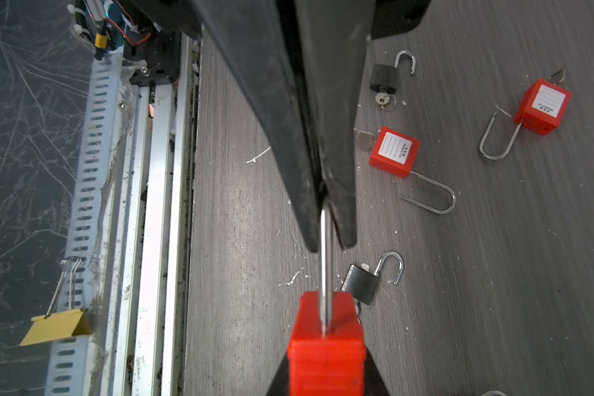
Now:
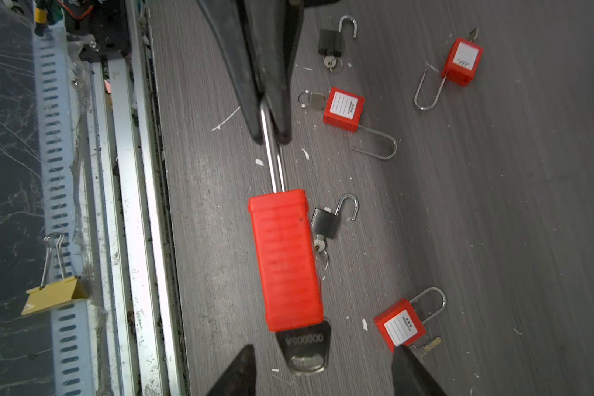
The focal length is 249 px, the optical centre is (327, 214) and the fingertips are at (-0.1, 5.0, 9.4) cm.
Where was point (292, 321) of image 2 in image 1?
out of view
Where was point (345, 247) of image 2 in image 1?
[382, 316]
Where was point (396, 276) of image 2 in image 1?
[446, 365]
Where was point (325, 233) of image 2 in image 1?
[360, 297]
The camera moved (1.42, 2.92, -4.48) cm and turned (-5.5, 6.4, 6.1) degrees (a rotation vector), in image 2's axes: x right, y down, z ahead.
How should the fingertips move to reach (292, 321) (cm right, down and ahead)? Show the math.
Match in image 1: out of view, so can't triangulate
Depth by eye ≈ 8.5 cm
Right of the camera ≈ -1.2 cm
Down from the camera ≈ 3.4 cm
From the fingertips = (right, down, depth) - fingertips = (-1.2, 3.4, 8.5) - (-0.1, 5.0, 9.4) = (-1.1, -1.6, -0.9) cm
Between the fingers? no
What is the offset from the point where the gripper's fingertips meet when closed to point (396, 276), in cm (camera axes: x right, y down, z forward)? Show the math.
Match in image 1: (446, 365)
Lens distortion: small, but non-square pixels can throw off triangulation
Depth by eye ≈ 30.9 cm
Right of the camera ≈ 8.5 cm
Down from the camera ≈ 7.3 cm
From the fingertips = (right, down, depth) - fingertips = (8.5, 7.3, 30.9) - (-0.1, 5.0, 9.4) = (8.6, 2.3, 21.5) cm
Between the fingers? no
